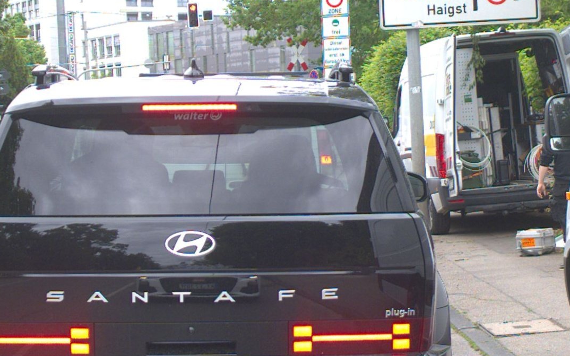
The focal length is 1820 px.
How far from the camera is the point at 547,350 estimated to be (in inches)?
478

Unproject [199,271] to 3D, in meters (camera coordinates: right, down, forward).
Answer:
(-0.28, 0.31, 5.97)

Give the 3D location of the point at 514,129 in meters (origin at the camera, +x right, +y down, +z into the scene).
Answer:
(3.01, -0.63, 23.90)

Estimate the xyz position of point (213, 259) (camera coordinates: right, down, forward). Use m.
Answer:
(-0.23, 0.26, 5.96)

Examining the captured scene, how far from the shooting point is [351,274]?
19.7ft

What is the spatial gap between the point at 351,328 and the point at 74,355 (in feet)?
3.06

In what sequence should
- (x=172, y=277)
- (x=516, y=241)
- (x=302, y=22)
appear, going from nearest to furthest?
(x=172, y=277), (x=516, y=241), (x=302, y=22)

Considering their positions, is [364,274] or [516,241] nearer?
[364,274]

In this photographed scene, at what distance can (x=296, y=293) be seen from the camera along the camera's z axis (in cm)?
603

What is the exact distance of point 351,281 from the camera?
5.98 metres

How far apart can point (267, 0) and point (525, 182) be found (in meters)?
41.0

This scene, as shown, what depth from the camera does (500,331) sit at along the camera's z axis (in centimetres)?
1348

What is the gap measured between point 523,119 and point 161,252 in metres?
20.8

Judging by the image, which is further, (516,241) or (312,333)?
(516,241)

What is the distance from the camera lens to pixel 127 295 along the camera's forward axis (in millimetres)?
5986

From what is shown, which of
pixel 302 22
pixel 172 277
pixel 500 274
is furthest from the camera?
pixel 302 22

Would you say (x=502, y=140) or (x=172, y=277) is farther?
(x=502, y=140)

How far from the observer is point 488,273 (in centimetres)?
1823

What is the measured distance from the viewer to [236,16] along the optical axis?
63140 mm

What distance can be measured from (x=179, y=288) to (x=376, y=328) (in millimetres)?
671

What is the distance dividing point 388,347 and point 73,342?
3.41 ft

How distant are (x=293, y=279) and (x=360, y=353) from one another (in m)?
0.35

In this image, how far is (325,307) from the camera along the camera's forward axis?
602 cm
